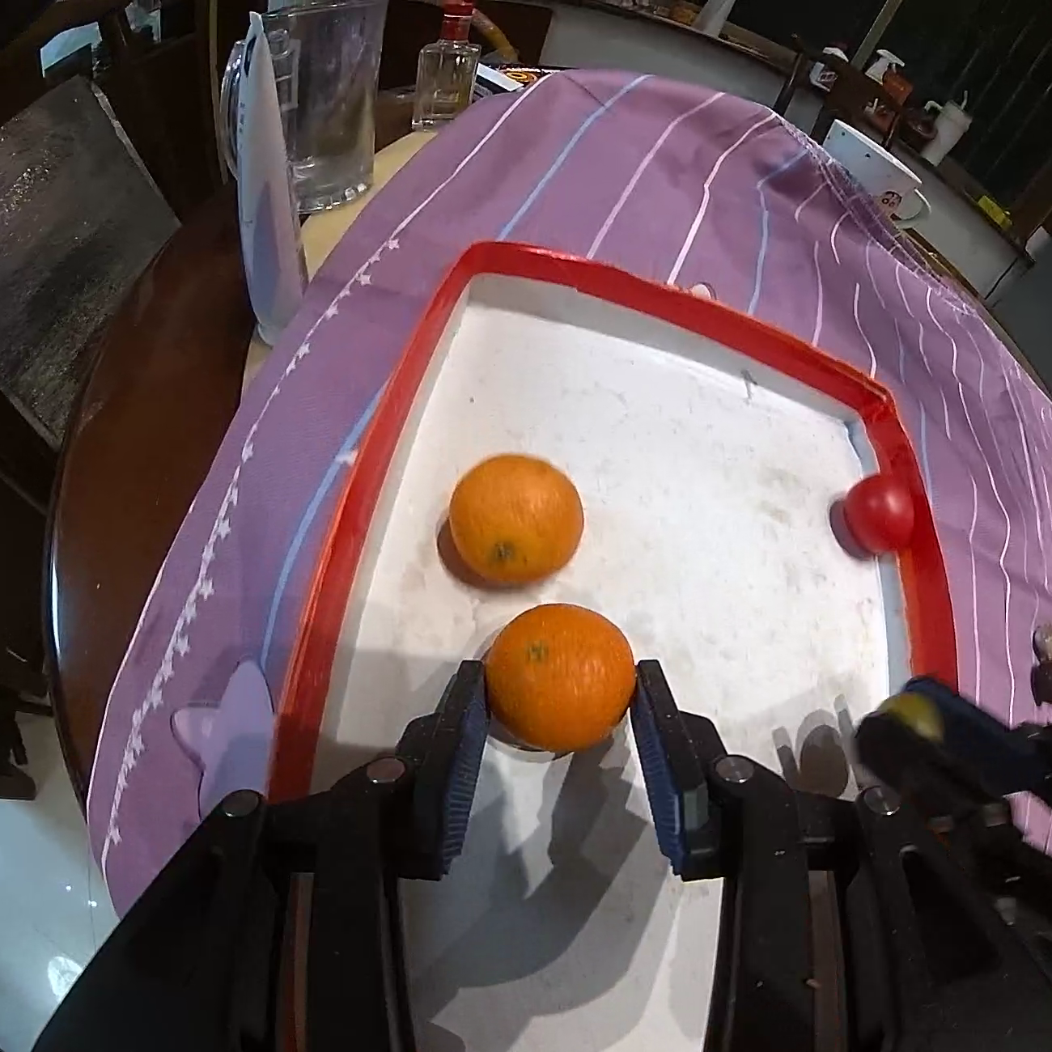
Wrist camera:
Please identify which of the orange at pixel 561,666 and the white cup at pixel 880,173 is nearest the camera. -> orange
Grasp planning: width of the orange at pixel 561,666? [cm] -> 3.4
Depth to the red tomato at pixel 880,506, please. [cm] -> 16.3
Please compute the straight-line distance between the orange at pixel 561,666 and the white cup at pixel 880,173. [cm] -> 48.6
